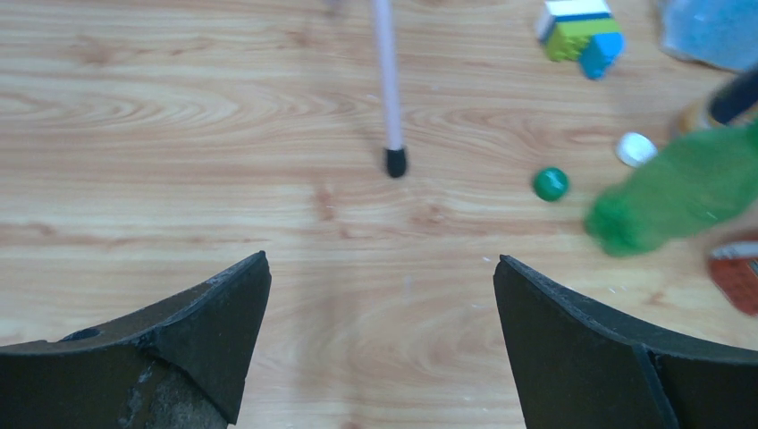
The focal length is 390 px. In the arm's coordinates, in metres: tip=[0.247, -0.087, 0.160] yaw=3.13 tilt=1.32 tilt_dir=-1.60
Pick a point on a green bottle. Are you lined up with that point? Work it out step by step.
Green bottle: at (690, 189)
Going straight down, the gripper lands at: (365, 326)
Error right in the picture ≈ 0.191 m
Error up in the picture ≈ 0.067 m
Picture right, in the arm's axes = (cos(yaw), sin(yaw)) = (cos(3.13), sin(3.13)) = (-1.000, 0.012)
Picture up, in the arm's axes = (-sin(yaw), cos(yaw)) = (-0.012, -1.000)
Move = error right × picture right + error up × picture up = 0.191 × (-1.000, 0.012) + 0.067 × (-0.012, -1.000) = (-0.192, -0.065) m
Target = tip + move = (0.247, -0.087) + (-0.192, -0.065) = (0.055, -0.152) m
Length of the move = √((-0.192)² + (-0.065)²) = 0.203 m
Lined up (within 0.02 m)? 0.203 ≥ 0.02, so no
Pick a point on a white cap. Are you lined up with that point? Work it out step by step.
White cap: at (635, 149)
Going straight down, the gripper lands at: (365, 326)
Error right in the picture ≈ 0.248 m
Error up in the picture ≈ 0.163 m
Picture right, in the arm's axes = (cos(yaw), sin(yaw)) = (cos(3.13), sin(3.13)) = (-1.000, 0.012)
Picture up, in the arm's axes = (-sin(yaw), cos(yaw)) = (-0.012, -1.000)
Move = error right × picture right + error up × picture up = 0.248 × (-1.000, 0.012) + 0.163 × (-0.012, -1.000) = (-0.250, -0.160) m
Target = tip + move = (0.247, -0.087) + (-0.250, -0.160) = (-0.003, -0.247) m
Length of the move = √((-0.250)² + (-0.160)²) = 0.297 m
Lined up (within 0.02 m)? 0.297 ≥ 0.02, so no
